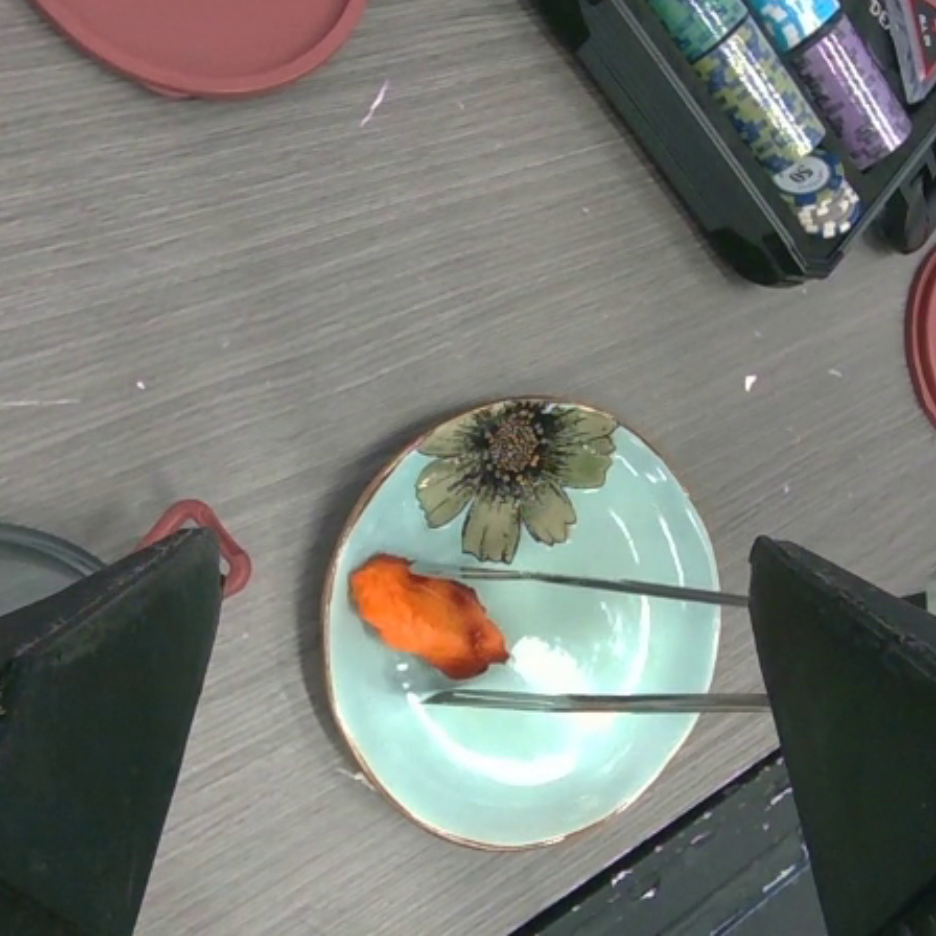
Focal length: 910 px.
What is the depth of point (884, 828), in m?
0.098
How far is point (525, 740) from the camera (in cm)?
41.2
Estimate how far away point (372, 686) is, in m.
0.375
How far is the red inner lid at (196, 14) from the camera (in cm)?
34.8
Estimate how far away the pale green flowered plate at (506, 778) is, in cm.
39.9
